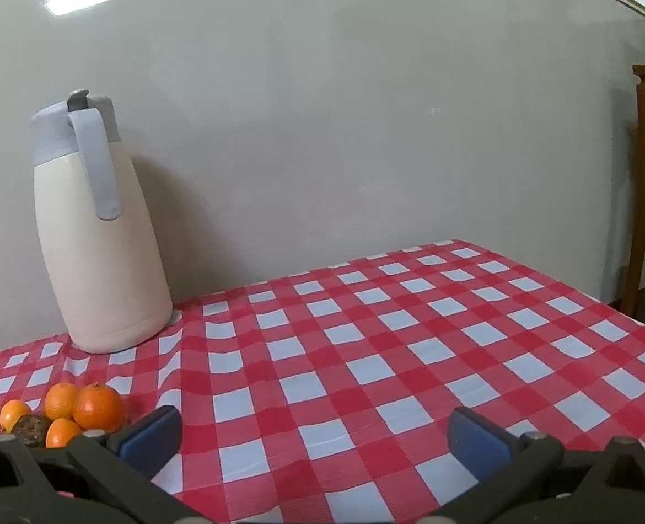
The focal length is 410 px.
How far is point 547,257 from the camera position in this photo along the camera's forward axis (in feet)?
2.368

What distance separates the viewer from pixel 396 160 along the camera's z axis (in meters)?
0.574

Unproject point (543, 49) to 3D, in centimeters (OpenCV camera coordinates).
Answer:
(40.0, -40.3, 60.2)

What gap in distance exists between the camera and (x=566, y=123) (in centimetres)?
65.9

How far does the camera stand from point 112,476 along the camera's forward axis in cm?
6.3

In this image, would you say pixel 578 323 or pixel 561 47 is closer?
pixel 578 323

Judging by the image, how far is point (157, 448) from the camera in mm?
103

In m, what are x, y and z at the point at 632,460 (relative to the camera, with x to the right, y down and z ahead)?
(0.070, 0.041, 0.064)

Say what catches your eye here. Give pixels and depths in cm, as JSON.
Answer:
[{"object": "red checked tablecloth", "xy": [382, 353], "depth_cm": 33.3}]

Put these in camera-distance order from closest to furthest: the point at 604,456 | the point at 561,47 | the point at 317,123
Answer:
the point at 604,456, the point at 317,123, the point at 561,47

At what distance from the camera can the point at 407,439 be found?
0.767 feet

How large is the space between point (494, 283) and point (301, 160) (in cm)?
28.6

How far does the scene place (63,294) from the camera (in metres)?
0.361

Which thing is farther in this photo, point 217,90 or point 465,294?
point 217,90

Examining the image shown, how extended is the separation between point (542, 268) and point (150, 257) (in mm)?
685

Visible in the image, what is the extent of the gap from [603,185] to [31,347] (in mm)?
1061

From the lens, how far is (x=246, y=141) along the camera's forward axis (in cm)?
50.5

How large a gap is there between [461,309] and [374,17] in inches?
16.36
